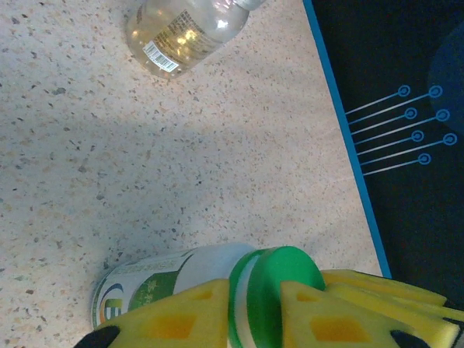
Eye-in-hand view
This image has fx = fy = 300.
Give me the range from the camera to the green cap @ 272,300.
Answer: 91 millimetres
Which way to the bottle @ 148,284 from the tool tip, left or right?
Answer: left
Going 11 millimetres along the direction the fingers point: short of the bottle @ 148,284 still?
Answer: yes
